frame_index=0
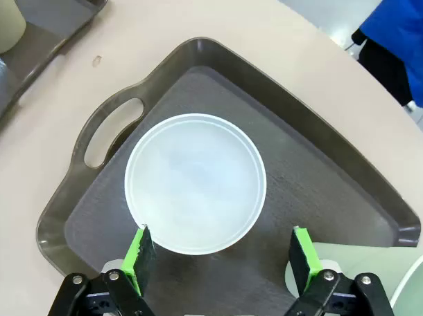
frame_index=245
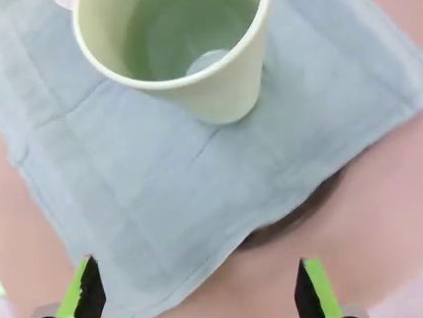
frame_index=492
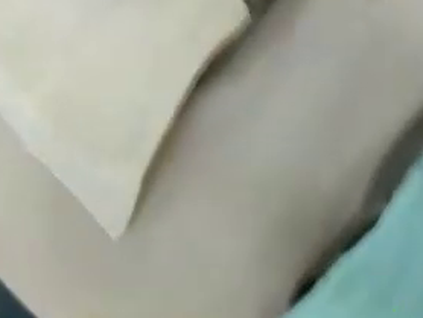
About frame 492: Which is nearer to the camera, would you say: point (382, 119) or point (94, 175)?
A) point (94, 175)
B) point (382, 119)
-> B
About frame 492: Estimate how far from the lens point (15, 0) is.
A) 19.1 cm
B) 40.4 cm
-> B
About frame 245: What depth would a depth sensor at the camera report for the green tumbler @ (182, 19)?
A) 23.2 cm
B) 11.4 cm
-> A
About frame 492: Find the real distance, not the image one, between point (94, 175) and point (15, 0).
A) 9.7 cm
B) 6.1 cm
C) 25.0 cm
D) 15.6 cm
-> D
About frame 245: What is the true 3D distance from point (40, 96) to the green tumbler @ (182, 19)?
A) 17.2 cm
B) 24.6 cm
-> A
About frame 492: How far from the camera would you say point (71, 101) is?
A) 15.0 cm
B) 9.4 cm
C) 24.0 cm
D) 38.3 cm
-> D
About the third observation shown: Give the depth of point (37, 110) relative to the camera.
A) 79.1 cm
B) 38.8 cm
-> B
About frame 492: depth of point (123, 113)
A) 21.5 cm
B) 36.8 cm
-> B
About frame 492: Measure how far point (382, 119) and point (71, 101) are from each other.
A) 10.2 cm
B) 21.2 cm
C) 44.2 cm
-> B
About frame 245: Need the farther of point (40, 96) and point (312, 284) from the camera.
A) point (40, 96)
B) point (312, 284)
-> A
